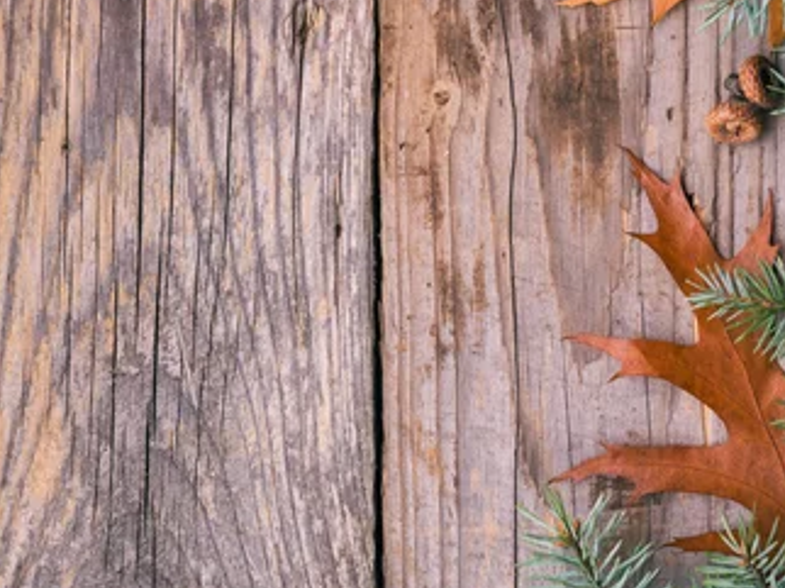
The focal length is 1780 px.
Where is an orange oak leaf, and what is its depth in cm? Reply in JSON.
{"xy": [710, 381], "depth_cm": 47.0}
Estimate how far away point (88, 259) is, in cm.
49.5
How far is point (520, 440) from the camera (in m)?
0.484
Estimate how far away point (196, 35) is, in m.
0.491
